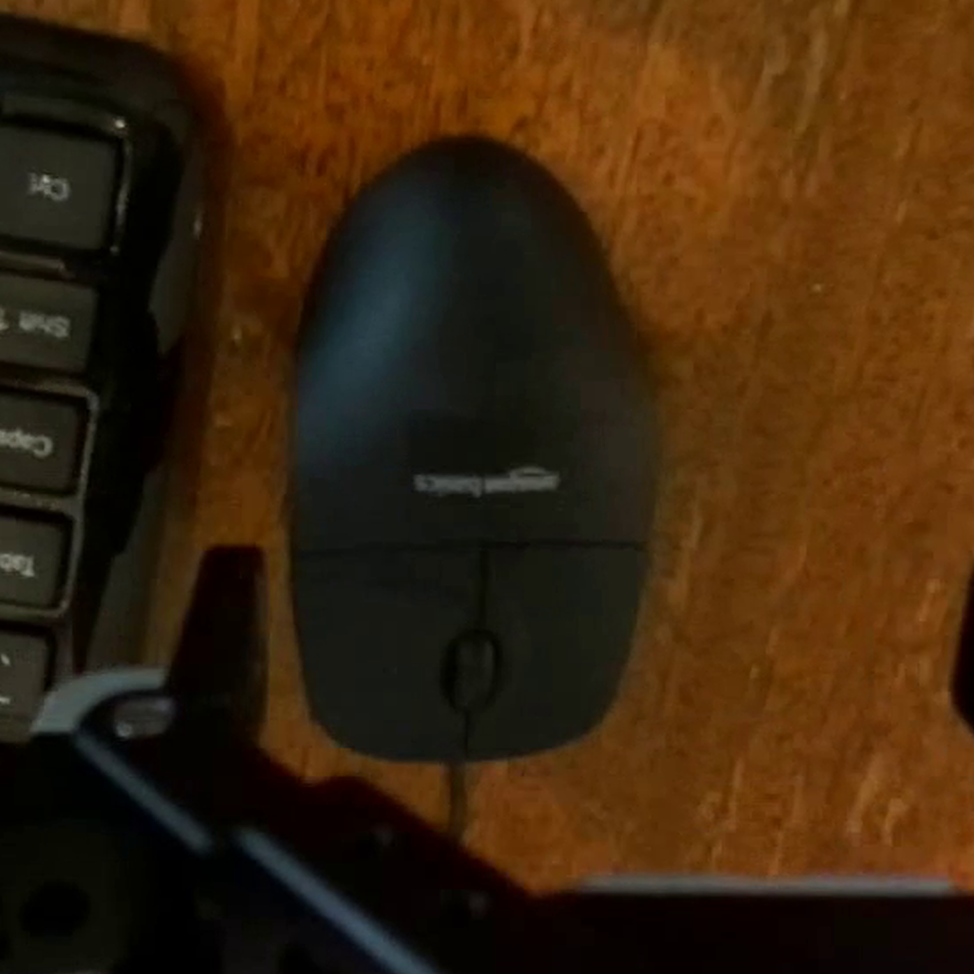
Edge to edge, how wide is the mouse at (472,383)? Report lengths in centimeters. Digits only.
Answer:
5.9
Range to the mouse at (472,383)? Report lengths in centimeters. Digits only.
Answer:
19.6
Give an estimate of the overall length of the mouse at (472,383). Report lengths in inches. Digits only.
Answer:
4.1
